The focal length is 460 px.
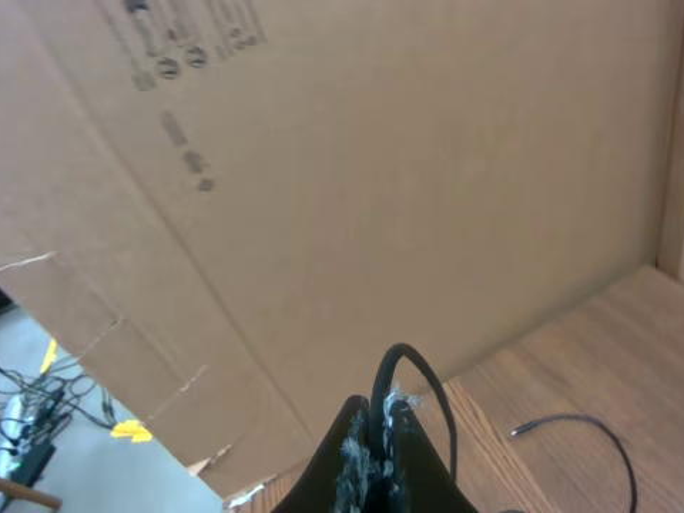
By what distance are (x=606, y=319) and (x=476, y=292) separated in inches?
9.02

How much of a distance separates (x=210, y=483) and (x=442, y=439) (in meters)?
0.30

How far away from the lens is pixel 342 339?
0.56 metres

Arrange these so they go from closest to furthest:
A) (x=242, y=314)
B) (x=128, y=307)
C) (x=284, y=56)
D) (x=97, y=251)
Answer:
(x=284, y=56) < (x=97, y=251) < (x=128, y=307) < (x=242, y=314)

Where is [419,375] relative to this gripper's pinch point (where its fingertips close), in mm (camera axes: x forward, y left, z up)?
(552, -103, -134)

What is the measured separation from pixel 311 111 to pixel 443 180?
6.47 inches

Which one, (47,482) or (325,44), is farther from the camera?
(47,482)

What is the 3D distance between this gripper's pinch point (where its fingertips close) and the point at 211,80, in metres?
0.34

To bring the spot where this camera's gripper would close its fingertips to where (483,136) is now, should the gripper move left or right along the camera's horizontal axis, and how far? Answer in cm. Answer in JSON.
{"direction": "right", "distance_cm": 14.2}

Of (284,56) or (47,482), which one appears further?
(47,482)

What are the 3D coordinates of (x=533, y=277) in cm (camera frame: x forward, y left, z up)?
(61.9, -26.6, -2.9)

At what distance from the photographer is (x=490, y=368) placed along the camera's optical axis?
660 mm

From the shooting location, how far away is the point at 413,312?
57.6 centimetres

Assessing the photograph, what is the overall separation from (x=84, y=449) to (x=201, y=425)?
1.49 metres

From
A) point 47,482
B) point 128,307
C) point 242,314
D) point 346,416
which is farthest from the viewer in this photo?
point 47,482

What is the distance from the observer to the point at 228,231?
44.1 centimetres

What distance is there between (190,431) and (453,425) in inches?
12.98

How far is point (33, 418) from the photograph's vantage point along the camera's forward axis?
73.08 inches

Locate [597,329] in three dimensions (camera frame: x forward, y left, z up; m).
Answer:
(0.648, -0.377, -0.108)

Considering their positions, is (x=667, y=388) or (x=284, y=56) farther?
(x=667, y=388)

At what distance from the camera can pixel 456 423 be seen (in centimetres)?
61.5

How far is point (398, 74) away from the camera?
416 mm

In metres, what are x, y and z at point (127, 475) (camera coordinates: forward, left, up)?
(1.582, 0.703, -0.722)

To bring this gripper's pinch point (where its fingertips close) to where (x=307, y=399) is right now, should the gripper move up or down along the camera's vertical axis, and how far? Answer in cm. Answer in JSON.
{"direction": "down", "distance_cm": 14.6}

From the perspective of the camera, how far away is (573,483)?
1.670ft

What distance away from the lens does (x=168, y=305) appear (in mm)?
459

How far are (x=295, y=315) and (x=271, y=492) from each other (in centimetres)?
28.3
